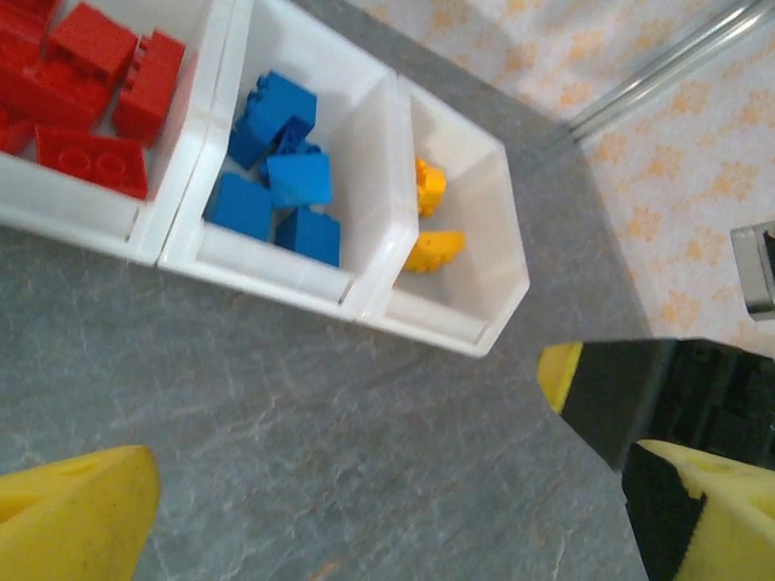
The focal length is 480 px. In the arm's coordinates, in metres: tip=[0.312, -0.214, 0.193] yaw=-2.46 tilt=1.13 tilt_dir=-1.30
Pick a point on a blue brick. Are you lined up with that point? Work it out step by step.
Blue brick: at (299, 178)
Where the gripper would land if lowered straight down: (137, 524)
Error right in the picture ~ 0.037 m
Error up in the picture ~ 0.194 m
Picture right, in the arm's axes = (cos(yaw), sin(yaw)) = (cos(-2.46), sin(-2.46)) = (-0.777, -0.630)
Picture up, in the arm's axes = (-sin(yaw), cos(yaw)) = (0.630, -0.777)
Move = error right * picture right + error up * picture up = 0.037 * (-0.777, -0.630) + 0.194 * (0.630, -0.777) = (0.093, -0.174) m
Target = tip + move = (0.312, -0.214) + (0.093, -0.174) = (0.405, -0.388) m
Distance to move = sqrt(0.093**2 + (-0.174)**2) = 0.197 m
Lined up (within 0.02 m)? 0.197 >= 0.02, so no
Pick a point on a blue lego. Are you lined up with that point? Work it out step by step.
Blue lego: at (308, 233)
Where the gripper would land if lowered straight down: (137, 524)
Error right in the picture ~ 0.051 m
Error up in the picture ~ 0.163 m
Picture right, in the arm's axes = (cos(yaw), sin(yaw)) = (cos(-2.46), sin(-2.46)) = (-0.777, -0.630)
Picture up, in the arm's axes = (-sin(yaw), cos(yaw)) = (0.630, -0.777)
Move = error right * picture right + error up * picture up = 0.051 * (-0.777, -0.630) + 0.163 * (0.630, -0.777) = (0.063, -0.159) m
Target = tip + move = (0.312, -0.214) + (0.063, -0.159) = (0.375, -0.373) m
Distance to move = sqrt(0.063**2 + (-0.159)**2) = 0.171 m
Lined up (within 0.02 m)? 0.171 >= 0.02, so no
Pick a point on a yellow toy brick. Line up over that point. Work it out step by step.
Yellow toy brick: at (437, 248)
Where the gripper would land if lowered straight down: (137, 524)
Error right in the picture ~ 0.162 m
Error up in the picture ~ 0.198 m
Picture right, in the arm's axes = (cos(yaw), sin(yaw)) = (cos(-2.46), sin(-2.46)) = (-0.777, -0.630)
Picture up, in the arm's axes = (-sin(yaw), cos(yaw)) = (0.630, -0.777)
Move = error right * picture right + error up * picture up = 0.162 * (-0.777, -0.630) + 0.198 * (0.630, -0.777) = (-0.001, -0.256) m
Target = tip + move = (0.312, -0.214) + (-0.001, -0.256) = (0.311, -0.470) m
Distance to move = sqrt((-0.001)**2 + (-0.256)**2) = 0.256 m
Lined up already (within 0.02 m)? 0.256 >= 0.02, so no
